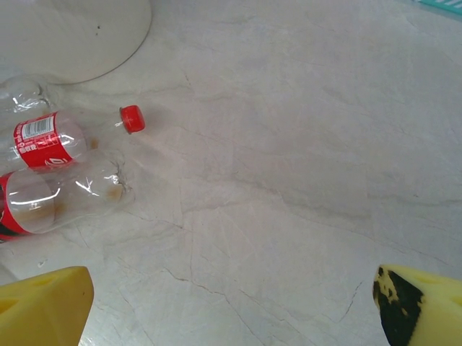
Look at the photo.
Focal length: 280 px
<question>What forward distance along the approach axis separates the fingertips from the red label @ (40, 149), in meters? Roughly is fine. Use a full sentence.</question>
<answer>Projected onto the approach axis, the distance from the fingertips to the red label @ (40, 149) comes to 0.21 m.</answer>
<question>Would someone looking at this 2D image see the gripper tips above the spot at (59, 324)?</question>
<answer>Yes.</answer>
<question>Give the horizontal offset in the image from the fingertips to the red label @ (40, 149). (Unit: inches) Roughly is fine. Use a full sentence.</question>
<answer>Compared with the fingertips, the red label @ (40, 149) sits off to the side by 8 in left.</answer>
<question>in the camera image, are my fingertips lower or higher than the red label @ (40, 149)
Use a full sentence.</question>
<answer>The fingertips are lower in the camera image.</answer>
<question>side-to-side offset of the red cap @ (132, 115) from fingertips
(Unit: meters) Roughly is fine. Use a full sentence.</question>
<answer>In the left-right direction, the red cap @ (132, 115) is displaced from the claw by 0.11 m left.</answer>
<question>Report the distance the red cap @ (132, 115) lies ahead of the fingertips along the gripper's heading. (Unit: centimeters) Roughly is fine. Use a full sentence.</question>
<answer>The fingertips would come level with the red cap @ (132, 115) after a forward move of 24 cm.</answer>
